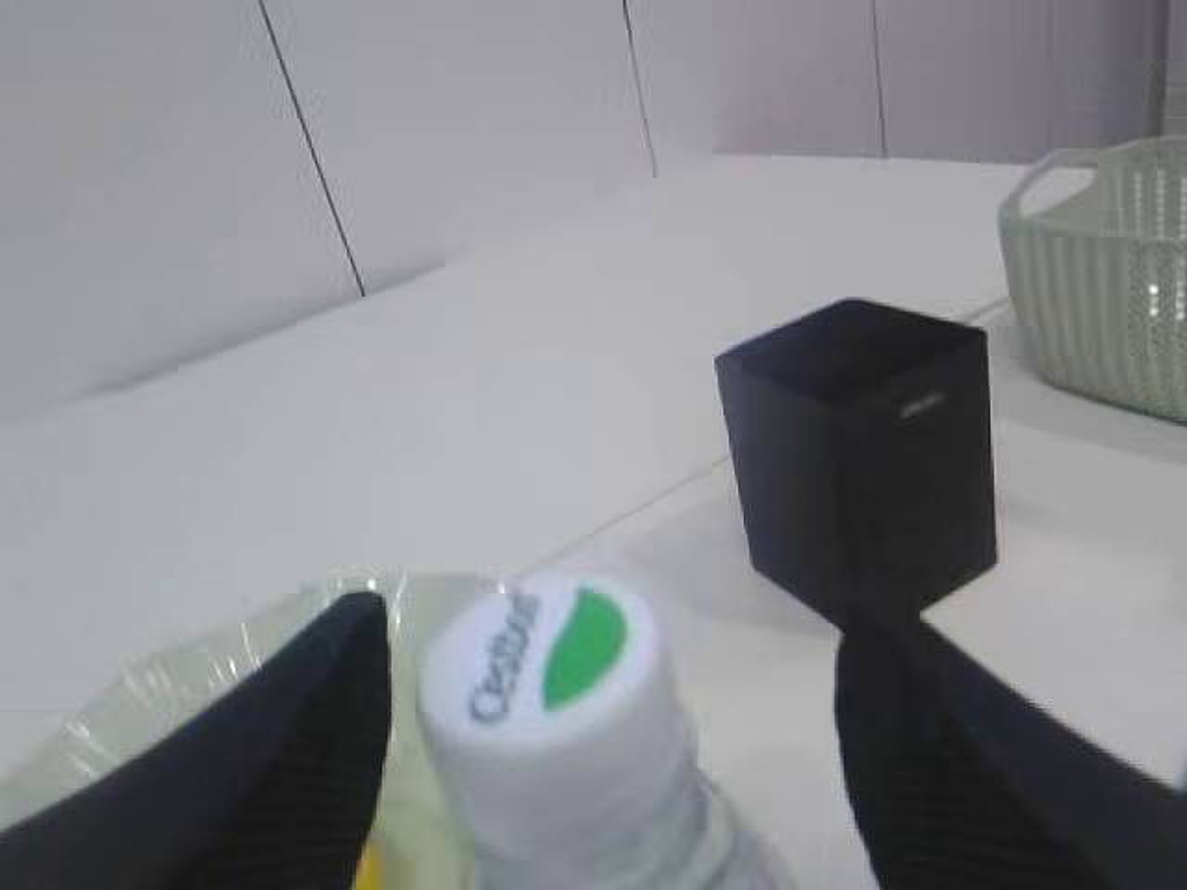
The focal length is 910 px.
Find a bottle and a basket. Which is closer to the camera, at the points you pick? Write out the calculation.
Bottle: at (559, 733), depth ≈ 10.4 cm
Basket: at (1095, 260), depth ≈ 42.0 cm
Depths: 10.4 < 42.0
Closer: bottle
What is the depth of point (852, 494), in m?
0.329
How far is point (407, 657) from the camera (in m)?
0.353
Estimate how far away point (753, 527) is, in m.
0.390
